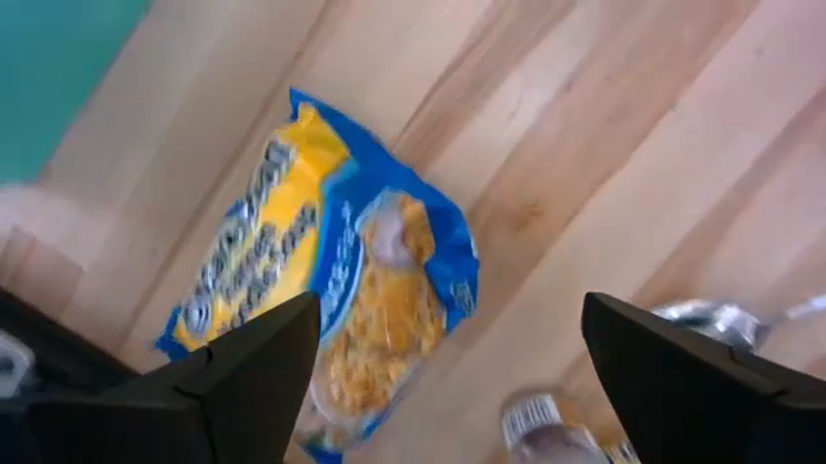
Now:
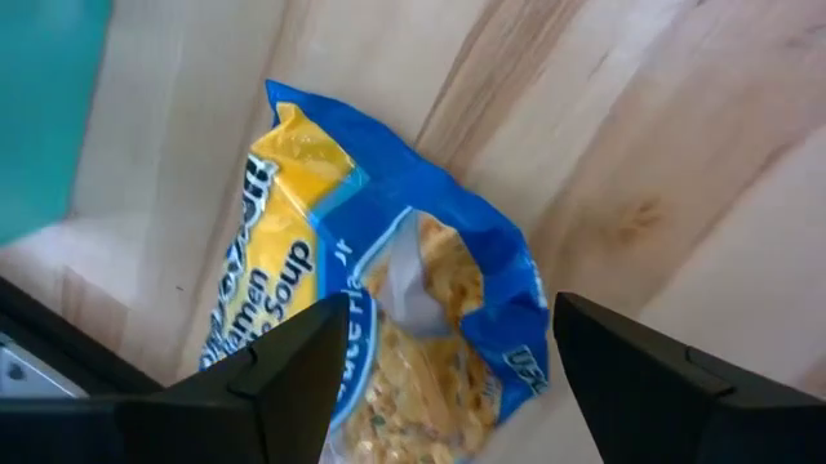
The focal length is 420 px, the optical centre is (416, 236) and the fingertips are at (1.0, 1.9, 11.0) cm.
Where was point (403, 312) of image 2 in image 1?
[389, 253]
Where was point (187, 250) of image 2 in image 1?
[169, 217]
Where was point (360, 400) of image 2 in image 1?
[341, 327]
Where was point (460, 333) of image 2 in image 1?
[422, 272]
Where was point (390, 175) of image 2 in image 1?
[379, 165]
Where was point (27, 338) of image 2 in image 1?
out of view
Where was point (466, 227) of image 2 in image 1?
[429, 203]
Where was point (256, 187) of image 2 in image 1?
[273, 161]
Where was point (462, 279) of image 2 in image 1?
[421, 241]
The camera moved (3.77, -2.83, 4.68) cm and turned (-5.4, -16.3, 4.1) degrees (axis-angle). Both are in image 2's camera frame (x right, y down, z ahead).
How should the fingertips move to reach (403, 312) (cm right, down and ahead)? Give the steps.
In image 1: (389, 253)
Lens distortion: small
Corrected for the turn = (389, 253) rotated by (5.4, 16.3, -4.1) degrees = (510, 211)
Parallax in x = 510 − 403 = 107 px
Pixels from centre = 510 − 416 = 94 px
Depth = (focal length × move right − pixels from centre × move ahead) / parallax = (420 × 3.77 − 94 × 4.68) / 107 = (1583.4 − 439.92) / 107 = 1143.48 / 107 = 10.7 cm
Right of the camera = (x − centre x) × depth / focal length = (403 − 416) × 10.7 / 420 = -0.3 cm
Down from the camera = (y − centre y) × depth / focal length = (312 − 236) × 10.7 / 420 = 1.9 cm
From the fingertips = (right, down, depth) − fingertips = (-0.3, 1.9, 10.7) − (1.0, 1.9, 11.0) = (-1.3, 0.0, -0.3) cm
Between the fingers? yes
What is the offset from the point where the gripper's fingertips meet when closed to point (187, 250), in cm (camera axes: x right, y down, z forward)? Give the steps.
In image 1: (169, 217)
Lens distortion: small
Corrected for the turn = (169, 217) rotated by (5.4, 16.3, -4.1) degrees = (307, 193)
Parallax in x = 307 − 187 = 120 px
Pixels from centre = 307 − 416 = -109 px
Depth = (focal length × move right − pixels from centre × move ahead) / parallax = (420 × 3.77 − (-109) × 4.68) / 120 = (1583.4 − (-510.12)) / 120 = 2093.52 / 120 = 17.4 cm
Right of the camera = (x − centre x) × depth / focal length = (187 − 416) × 17.4 / 420 = -9.5 cm
Down from the camera = (y − centre y) × depth / focal length = (250 − 236) × 17.4 / 420 = 0.6 cm
From the fingertips = (right, down, depth) − fingertips = (-9.5, 0.6, 17.4) − (1.0, 1.9, 11.0) = (-10.5, -1.3, 6.4) cm
Between the fingers? no
